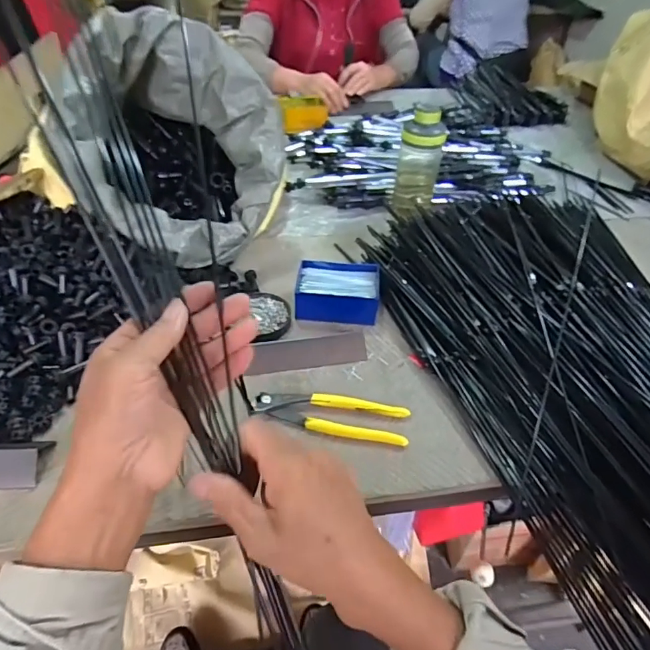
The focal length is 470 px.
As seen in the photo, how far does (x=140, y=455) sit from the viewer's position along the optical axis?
9.78 inches

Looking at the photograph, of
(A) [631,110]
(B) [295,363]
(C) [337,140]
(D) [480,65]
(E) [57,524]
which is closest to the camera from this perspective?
(E) [57,524]

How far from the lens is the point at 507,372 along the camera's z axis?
0.510 metres

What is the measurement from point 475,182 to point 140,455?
0.784 m

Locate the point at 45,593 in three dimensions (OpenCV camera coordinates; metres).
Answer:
(-0.129, 0.124, 0.217)

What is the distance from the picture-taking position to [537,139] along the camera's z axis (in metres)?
1.244

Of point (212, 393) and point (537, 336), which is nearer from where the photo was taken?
point (212, 393)

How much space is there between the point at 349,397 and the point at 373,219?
1.515 feet

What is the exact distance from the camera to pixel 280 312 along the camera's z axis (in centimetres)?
62.8

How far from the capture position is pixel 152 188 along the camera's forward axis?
2.402 feet

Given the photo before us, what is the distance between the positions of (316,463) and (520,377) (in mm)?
308

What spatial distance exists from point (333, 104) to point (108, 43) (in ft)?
2.365

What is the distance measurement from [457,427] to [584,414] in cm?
12.2

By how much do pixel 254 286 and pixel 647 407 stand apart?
1.591 feet

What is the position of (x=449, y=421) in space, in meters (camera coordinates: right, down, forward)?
(0.135, 0.104, 0.509)

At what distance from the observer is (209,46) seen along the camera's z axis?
0.673 m

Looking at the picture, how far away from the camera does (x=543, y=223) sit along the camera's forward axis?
0.636 m

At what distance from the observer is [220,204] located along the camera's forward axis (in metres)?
0.744

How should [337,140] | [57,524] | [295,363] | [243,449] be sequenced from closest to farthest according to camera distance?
[57,524] → [243,449] → [295,363] → [337,140]

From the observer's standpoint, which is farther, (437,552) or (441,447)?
(437,552)

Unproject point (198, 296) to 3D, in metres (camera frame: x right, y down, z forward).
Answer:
(-0.081, -0.018, 0.301)

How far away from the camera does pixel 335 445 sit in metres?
0.486
